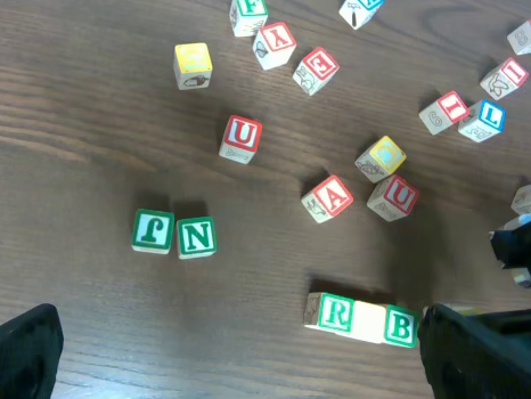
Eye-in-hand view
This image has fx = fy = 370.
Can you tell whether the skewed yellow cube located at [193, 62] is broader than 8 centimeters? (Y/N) N
